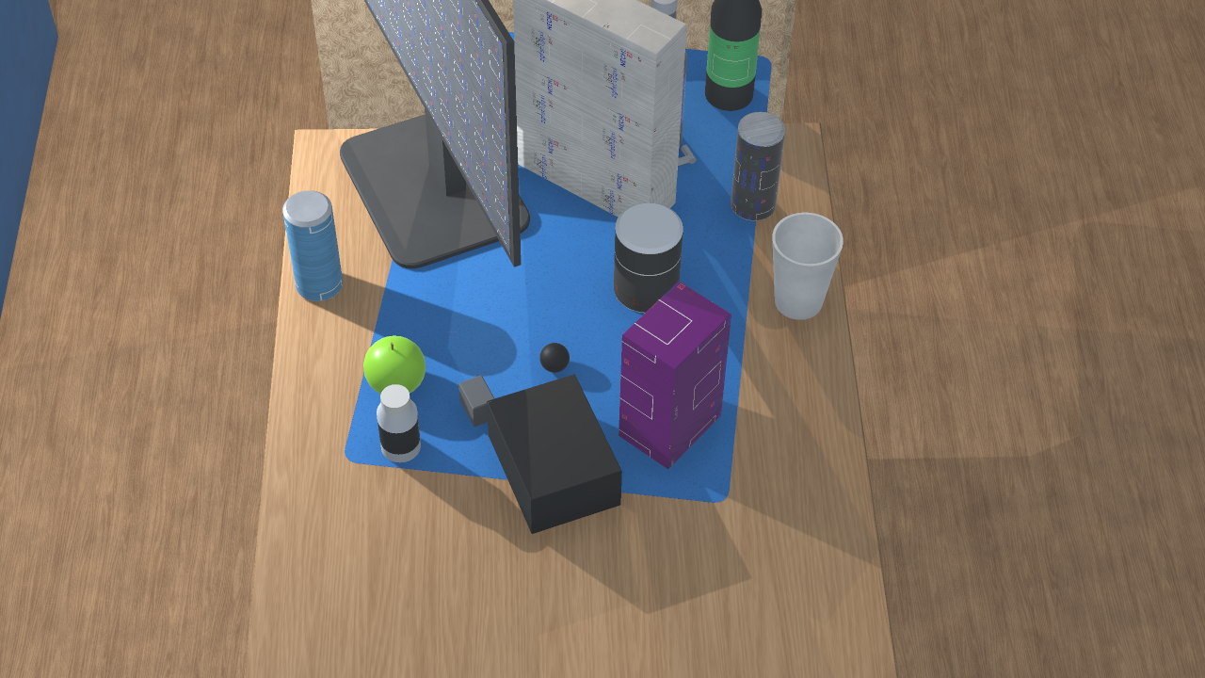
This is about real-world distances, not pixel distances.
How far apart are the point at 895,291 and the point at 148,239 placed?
4.112ft

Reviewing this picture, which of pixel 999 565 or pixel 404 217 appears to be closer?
pixel 404 217

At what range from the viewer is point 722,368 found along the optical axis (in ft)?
6.615

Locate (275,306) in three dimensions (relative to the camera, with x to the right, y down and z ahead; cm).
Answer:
(-53.6, -5.3, 317.3)

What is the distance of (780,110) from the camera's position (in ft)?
9.239

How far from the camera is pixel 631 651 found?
1.914 meters

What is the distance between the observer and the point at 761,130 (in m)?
2.170

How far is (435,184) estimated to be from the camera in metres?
2.281

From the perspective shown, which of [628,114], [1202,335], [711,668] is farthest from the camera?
[1202,335]

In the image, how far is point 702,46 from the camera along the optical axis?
2.711m

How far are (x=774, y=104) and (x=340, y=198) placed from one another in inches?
30.96

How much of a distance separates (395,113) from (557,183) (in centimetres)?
57.8

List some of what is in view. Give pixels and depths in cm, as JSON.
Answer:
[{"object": "can", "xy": [757, 166], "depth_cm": 218.7}, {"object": "block", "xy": [475, 399], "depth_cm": 205.8}]

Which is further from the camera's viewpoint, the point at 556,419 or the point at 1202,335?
the point at 1202,335

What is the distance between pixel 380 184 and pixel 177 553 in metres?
0.865

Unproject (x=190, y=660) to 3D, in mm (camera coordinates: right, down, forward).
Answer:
(-589, 460, 2771)

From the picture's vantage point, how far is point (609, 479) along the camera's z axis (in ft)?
6.470

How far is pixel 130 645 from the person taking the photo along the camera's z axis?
2784 millimetres
